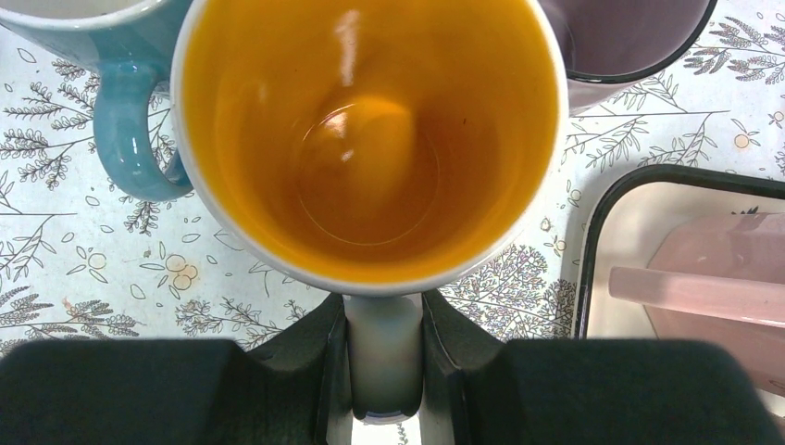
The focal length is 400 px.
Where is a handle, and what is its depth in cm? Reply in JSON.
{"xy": [129, 78], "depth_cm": 11.4}
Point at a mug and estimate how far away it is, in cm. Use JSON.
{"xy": [113, 34], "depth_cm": 10.2}
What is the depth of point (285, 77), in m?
0.13
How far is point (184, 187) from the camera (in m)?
0.14
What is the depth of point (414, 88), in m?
0.16
